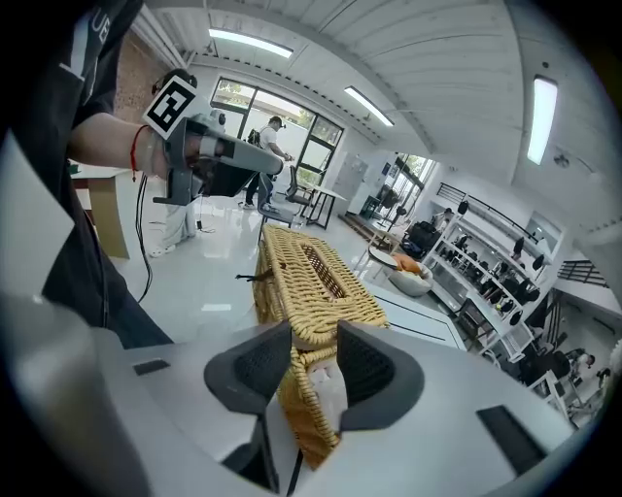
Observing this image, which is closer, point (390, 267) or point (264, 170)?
point (264, 170)

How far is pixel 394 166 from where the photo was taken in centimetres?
457.7

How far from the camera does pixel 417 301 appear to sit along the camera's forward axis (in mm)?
2015

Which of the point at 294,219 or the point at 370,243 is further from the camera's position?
the point at 294,219

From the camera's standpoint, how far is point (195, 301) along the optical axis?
98.4cm

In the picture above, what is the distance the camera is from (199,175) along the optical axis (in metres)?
0.164

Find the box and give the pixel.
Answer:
(276, 282)

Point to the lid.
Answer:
(326, 272)

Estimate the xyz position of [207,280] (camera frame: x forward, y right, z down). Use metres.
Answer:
(1.193, -1.002, 0.288)

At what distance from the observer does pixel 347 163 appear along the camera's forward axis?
3704 mm

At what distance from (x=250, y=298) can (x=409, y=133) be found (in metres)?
4.420

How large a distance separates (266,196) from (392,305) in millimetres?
1459

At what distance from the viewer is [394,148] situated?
11.314 ft

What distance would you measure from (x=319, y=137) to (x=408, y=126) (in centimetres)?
234.4

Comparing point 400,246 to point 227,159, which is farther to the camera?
point 400,246

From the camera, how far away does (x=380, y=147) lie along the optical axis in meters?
3.855

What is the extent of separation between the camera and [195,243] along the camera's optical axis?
1.493 m

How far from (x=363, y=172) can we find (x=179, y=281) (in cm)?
484.2

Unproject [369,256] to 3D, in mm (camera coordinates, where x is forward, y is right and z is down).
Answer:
(1712, 679, 88)
